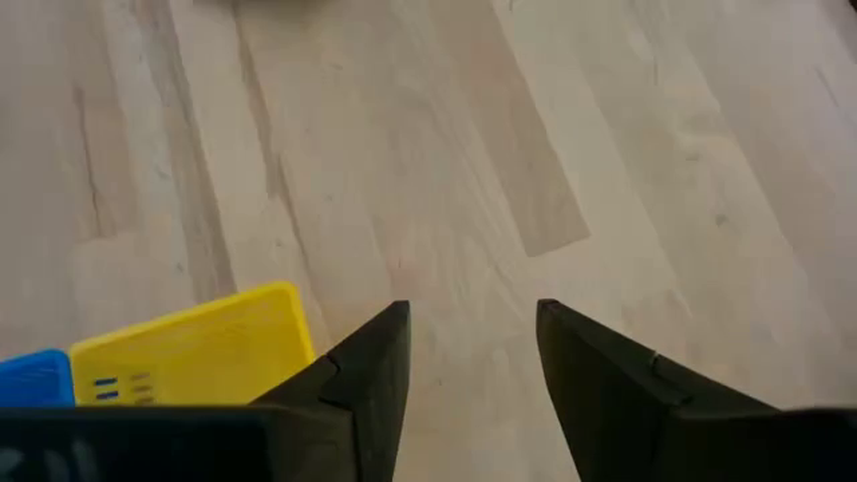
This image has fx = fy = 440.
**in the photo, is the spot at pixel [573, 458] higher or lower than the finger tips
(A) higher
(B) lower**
B

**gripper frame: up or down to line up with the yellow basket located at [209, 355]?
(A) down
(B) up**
A

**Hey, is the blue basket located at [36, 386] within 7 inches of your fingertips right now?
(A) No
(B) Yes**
A

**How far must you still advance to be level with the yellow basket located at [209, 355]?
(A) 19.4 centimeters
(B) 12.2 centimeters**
B

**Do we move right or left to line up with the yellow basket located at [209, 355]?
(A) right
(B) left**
B

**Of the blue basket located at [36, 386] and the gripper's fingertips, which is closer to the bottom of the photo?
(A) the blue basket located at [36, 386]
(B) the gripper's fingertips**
A

